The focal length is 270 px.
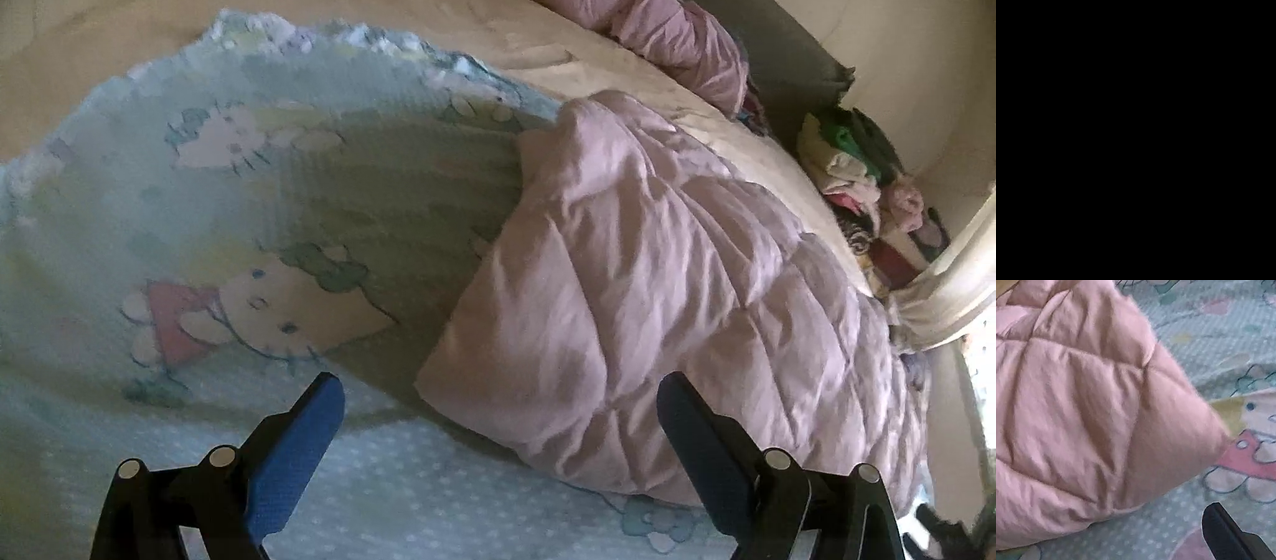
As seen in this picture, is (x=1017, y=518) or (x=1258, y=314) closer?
(x=1017, y=518)

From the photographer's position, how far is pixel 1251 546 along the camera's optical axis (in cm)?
7.5

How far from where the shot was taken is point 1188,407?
12.8cm

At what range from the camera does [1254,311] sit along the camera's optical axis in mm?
224

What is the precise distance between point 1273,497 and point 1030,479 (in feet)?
0.42

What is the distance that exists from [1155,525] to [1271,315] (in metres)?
0.20

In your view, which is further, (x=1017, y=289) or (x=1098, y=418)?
(x=1017, y=289)

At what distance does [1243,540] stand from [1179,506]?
2.87 inches

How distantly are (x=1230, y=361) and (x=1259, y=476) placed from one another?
9.3cm

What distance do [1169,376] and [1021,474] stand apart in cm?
9.1

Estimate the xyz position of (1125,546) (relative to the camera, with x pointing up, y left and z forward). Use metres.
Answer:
(-0.073, 0.004, 0.146)

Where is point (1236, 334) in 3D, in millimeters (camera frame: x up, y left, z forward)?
(71, -86, 211)

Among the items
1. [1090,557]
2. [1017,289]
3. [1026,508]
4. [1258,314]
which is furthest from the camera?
[1017,289]

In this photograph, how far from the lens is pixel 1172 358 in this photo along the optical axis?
0.14 meters

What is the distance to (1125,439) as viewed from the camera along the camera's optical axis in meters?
0.13

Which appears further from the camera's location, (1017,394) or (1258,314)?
(1258,314)

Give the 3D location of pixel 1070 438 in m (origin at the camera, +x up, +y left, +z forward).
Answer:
(-0.009, 0.032, 0.132)

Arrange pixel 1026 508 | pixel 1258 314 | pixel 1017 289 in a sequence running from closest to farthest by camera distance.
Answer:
pixel 1026 508, pixel 1258 314, pixel 1017 289

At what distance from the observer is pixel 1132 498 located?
12.8 cm

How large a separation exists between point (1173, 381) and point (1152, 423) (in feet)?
0.08

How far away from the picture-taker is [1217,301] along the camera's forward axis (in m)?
0.25

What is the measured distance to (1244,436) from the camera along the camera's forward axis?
0.504 ft

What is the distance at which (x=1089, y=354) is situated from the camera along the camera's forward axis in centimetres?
14.1
